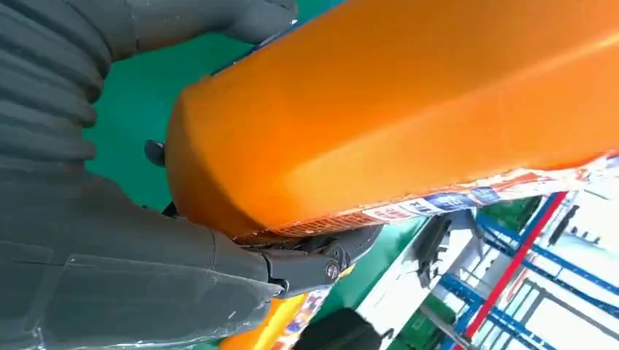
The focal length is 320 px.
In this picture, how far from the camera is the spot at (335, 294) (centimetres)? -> 61.8 centimetres
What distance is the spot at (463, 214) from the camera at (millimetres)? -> 833 millimetres
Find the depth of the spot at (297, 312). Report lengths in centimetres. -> 40.6 centimetres
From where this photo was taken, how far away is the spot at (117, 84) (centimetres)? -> 21.8 centimetres
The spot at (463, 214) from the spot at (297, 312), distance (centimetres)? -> 60.6 centimetres
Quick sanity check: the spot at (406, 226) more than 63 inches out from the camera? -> no
